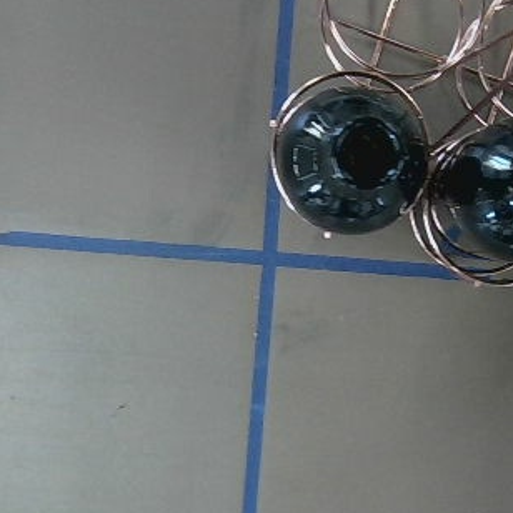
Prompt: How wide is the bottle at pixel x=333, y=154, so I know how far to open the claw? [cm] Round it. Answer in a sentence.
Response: From the image, the width of the bottle at pixel x=333, y=154 is estimated at 8 cm.

